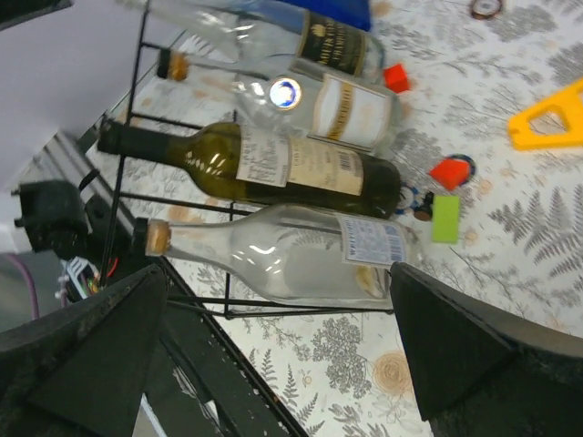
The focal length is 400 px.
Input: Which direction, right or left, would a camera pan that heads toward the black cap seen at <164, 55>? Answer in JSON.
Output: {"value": "left"}
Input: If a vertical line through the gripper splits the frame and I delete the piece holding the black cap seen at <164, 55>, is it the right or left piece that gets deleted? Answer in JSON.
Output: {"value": "left"}
